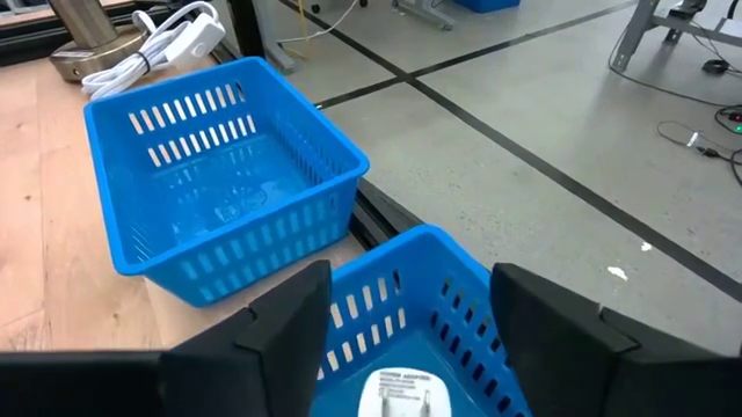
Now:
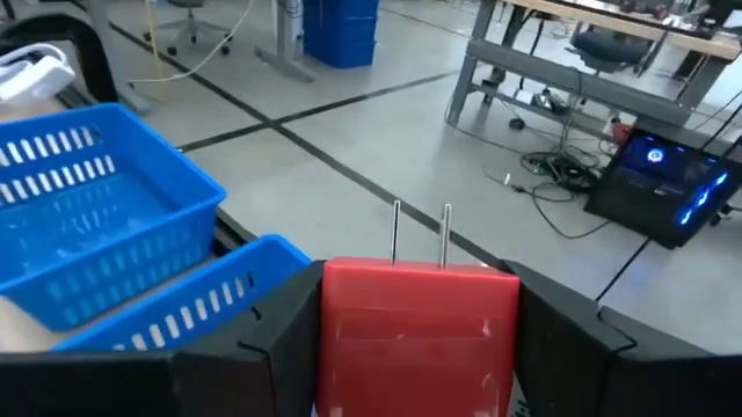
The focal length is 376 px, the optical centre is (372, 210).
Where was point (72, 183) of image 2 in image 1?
[218, 144]
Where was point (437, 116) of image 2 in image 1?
[598, 61]
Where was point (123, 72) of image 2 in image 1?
[273, 33]
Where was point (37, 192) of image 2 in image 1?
[189, 154]
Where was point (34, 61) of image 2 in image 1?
[193, 20]
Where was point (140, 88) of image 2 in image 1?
[288, 47]
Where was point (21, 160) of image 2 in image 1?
[174, 120]
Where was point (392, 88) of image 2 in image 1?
[542, 31]
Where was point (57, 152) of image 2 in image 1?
[204, 111]
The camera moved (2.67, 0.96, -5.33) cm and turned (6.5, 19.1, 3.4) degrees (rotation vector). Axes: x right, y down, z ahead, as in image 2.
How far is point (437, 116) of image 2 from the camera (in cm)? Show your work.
Same point in image 1: (598, 61)
Lens distortion: small
Corrected for the turn = (598, 61) rotated by (-6.5, -19.1, -3.4) degrees = (440, 115)
Parallax in x = 440 − 437 = 3 px, too small to triangulate
Estimated depth ≈ 258.9 cm
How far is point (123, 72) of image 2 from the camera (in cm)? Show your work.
Same point in image 1: (273, 33)
Lens distortion: small
Corrected for the turn = (273, 33) rotated by (-6.5, -19.1, -3.4) degrees = (118, 70)
Parallax in x = 118 − 123 = -5 px, too small to triangulate
Estimated depth ≈ 231.4 cm
